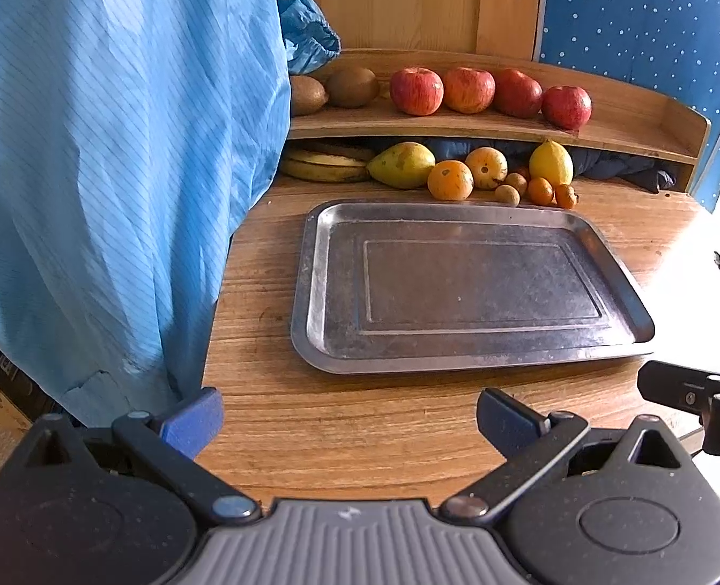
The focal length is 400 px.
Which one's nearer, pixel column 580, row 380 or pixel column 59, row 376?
pixel column 580, row 380

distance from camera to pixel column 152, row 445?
3.0 in

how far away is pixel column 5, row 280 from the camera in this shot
10.2 in

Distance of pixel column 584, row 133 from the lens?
17.4 in

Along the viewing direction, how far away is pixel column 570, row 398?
10.9 in

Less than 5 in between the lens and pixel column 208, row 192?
nope

